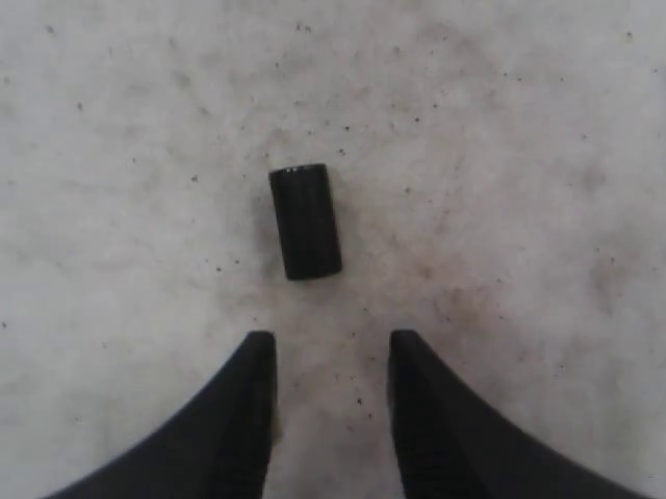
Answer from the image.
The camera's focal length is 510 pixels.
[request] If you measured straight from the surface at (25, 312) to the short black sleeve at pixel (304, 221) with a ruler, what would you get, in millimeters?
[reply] 92 mm
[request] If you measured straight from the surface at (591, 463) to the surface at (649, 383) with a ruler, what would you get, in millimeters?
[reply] 34 mm
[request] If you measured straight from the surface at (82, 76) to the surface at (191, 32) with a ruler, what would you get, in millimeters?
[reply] 36 mm
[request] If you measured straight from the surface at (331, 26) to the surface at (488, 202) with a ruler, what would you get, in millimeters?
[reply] 75 mm
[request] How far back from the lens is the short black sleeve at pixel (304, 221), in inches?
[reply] 5.8 in
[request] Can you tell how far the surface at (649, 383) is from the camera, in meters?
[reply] 0.174 m
